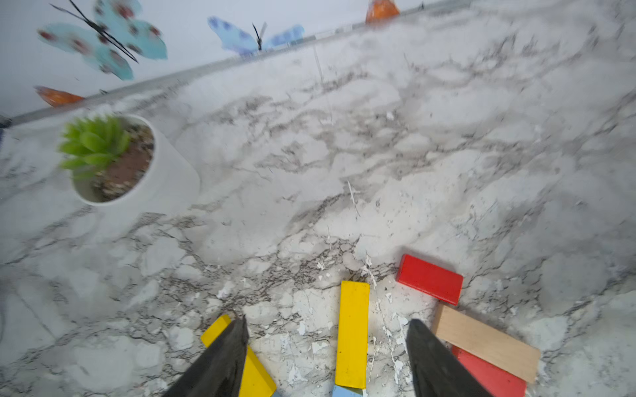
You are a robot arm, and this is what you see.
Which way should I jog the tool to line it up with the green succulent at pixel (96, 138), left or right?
Left, I think.
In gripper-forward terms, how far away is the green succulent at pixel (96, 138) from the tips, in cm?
The green succulent at pixel (96, 138) is 13.7 cm ahead.
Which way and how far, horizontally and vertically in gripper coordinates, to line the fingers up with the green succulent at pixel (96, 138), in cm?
To line the gripper up with the green succulent at pixel (96, 138) in its own frame, it should move 19.9 cm left and 4.7 cm up.
